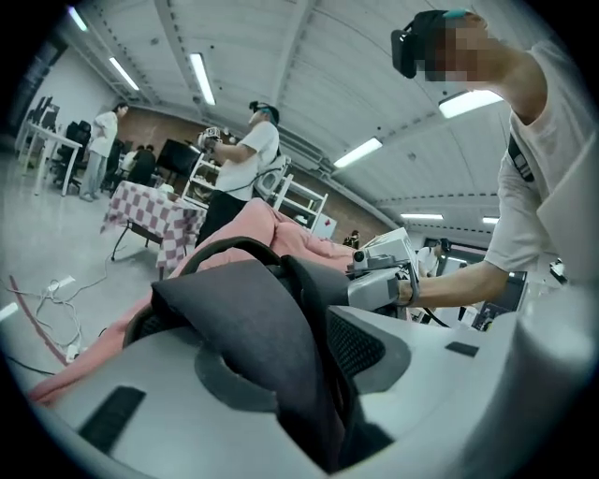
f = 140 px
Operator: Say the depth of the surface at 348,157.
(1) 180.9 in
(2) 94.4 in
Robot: (2)
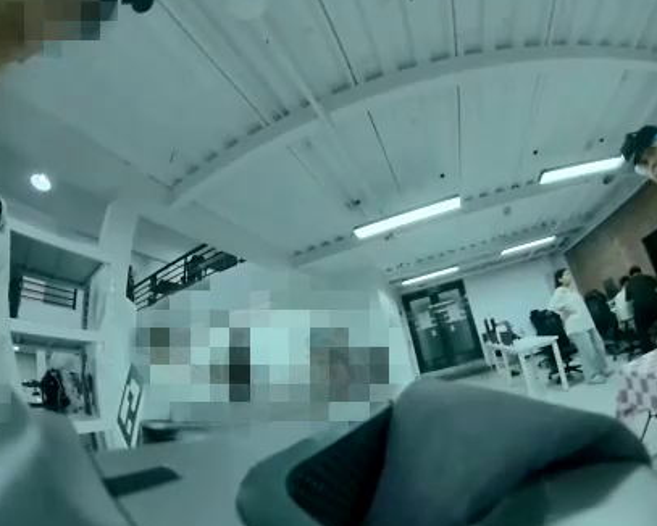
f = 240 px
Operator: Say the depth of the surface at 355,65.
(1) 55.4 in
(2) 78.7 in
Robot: (1)
